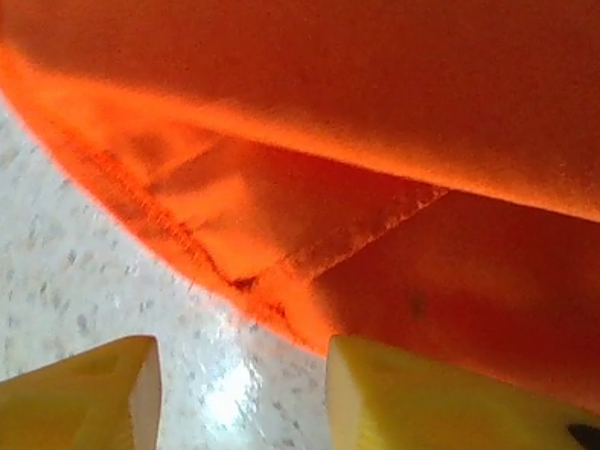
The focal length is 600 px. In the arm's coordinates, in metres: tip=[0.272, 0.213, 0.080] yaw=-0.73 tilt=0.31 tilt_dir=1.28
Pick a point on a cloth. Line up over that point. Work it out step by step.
Cloth: pixel (364, 35)
Where the gripper would land: (269, 254)
Gap right in the picture ≈ 0.021 m
Gap up in the picture ≈ 0.051 m
Picture right, in the arm's axes = (cos(yaw), sin(yaw)) = (cos(-0.73), sin(-0.73)) = (0.745, -0.667)
Picture up, in the arm's axes = (-sin(yaw), cos(yaw)) = (0.667, 0.745)
Move = gap right × picture right + gap up × picture up = 0.021 × (0.745, -0.667) + 0.051 × (0.667, 0.745) = (0.050, 0.024) m
Target = tip + move = (0.272, 0.213) + (0.050, 0.024) = (0.322, 0.237) m
Distance to move = √(0.050² + 0.024²) = 0.055 m
Lined up before the move (within 0.02 m)? 0.055 ≥ 0.02, so no
